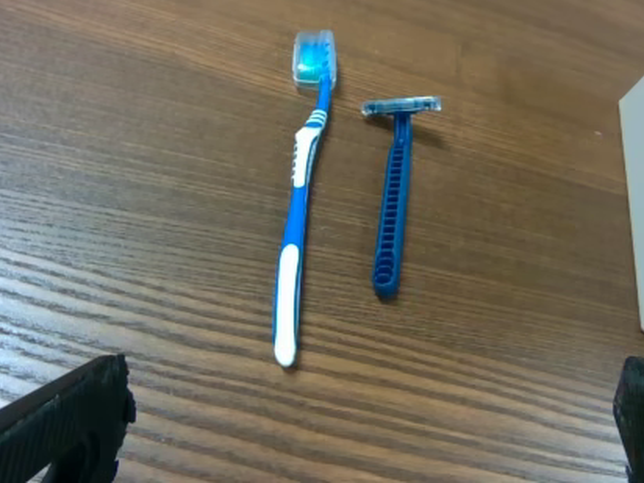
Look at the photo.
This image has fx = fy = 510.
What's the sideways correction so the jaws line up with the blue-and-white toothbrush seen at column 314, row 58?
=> It's 34 mm left.
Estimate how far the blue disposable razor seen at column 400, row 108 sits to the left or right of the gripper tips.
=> Best guess: 13 mm right.
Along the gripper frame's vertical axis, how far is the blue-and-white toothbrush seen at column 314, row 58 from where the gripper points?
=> Move the gripper 20 mm up.
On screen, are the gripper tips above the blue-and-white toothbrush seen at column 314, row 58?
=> No.
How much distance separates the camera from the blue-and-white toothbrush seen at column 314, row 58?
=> Somewhere near 282 mm.
